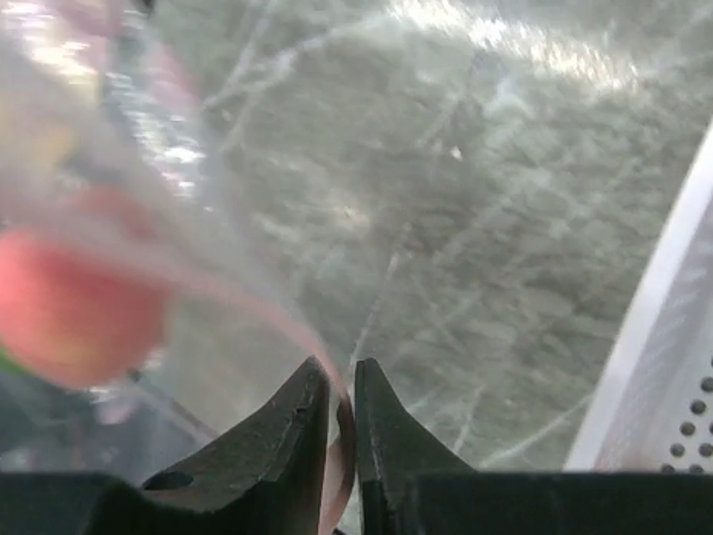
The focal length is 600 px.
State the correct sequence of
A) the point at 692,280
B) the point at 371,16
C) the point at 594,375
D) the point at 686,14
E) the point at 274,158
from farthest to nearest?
the point at 274,158 → the point at 371,16 → the point at 594,375 → the point at 686,14 → the point at 692,280

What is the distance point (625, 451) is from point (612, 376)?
95 mm

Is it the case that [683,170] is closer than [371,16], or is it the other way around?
[683,170]

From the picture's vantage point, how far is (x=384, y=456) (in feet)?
0.26

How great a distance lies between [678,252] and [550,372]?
130 millimetres

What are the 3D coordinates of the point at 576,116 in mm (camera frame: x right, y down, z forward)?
(104, -71, 287)

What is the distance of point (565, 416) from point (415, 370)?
0.09 metres

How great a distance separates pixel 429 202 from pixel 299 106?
0.10 m

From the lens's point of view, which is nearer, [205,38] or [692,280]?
[692,280]

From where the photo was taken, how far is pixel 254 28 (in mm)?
371

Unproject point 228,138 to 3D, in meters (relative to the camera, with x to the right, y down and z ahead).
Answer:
(-0.083, -0.083, 0.393)

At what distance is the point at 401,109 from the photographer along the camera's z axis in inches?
13.03

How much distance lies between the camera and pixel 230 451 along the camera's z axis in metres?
0.09

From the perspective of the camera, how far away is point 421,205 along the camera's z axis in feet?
1.09

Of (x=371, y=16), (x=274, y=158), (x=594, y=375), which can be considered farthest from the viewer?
(x=274, y=158)

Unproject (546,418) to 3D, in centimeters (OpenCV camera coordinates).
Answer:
(10.1, 8.0, 31.4)

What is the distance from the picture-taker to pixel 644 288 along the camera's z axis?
0.20 meters

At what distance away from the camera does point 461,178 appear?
32.0 cm

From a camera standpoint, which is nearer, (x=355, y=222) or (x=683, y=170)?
(x=683, y=170)

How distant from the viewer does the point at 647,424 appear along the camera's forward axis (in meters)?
0.28

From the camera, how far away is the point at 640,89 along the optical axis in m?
0.27

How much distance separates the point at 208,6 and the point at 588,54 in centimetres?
23.6

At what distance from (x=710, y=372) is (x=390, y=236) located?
17.4cm
